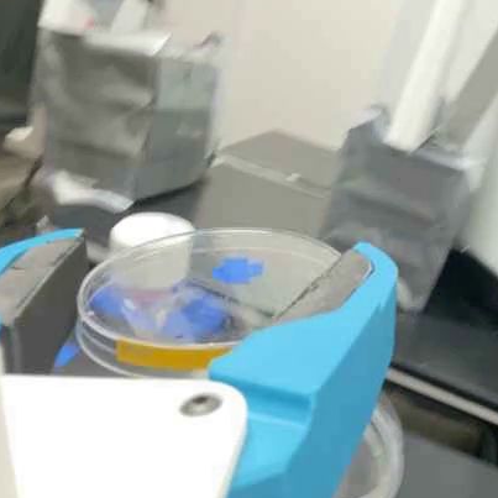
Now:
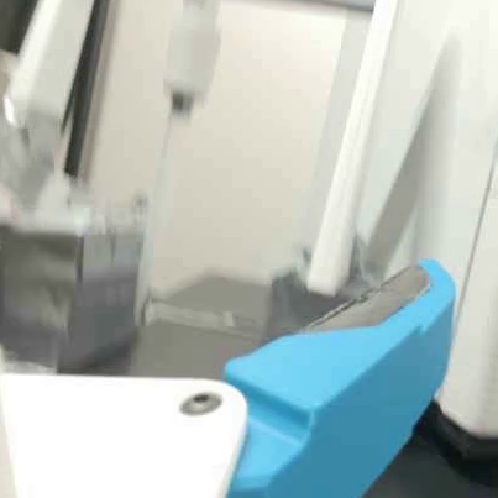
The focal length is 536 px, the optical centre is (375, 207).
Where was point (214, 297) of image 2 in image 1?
[279, 152]
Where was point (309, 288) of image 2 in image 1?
[388, 142]
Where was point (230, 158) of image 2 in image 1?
[301, 15]
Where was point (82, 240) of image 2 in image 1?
[157, 65]
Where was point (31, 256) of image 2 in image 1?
[106, 74]
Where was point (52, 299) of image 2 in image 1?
[126, 123]
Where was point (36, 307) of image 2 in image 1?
[111, 128]
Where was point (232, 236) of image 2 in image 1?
[298, 99]
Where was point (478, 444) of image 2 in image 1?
out of view
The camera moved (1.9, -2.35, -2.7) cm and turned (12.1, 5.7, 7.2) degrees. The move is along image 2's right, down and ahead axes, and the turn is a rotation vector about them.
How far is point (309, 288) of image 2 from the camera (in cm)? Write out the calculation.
Match in image 1: (388, 142)
Lens distortion: small
Without the rotation = (388, 142) rotated by (-12.1, -5.7, -7.2) degrees = (333, 258)
Shift in y = 258 − 288 = -30 px
Pixels from centre = 258 − 207 = 51 px
Depth = (focal length × move down − pixels from centre × move ahead) / shift = (536 × (-2.35) − 51 × (-2.7)) / (-30) = (-1259.6 − (-137.7)) / (-30) = -1121.9 / (-30) = 37.4 cm
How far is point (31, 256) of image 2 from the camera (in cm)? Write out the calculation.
Match in image 1: (106, 74)
Lens distortion: too large to triangulate
Estimated depth ≈ 41.5 cm
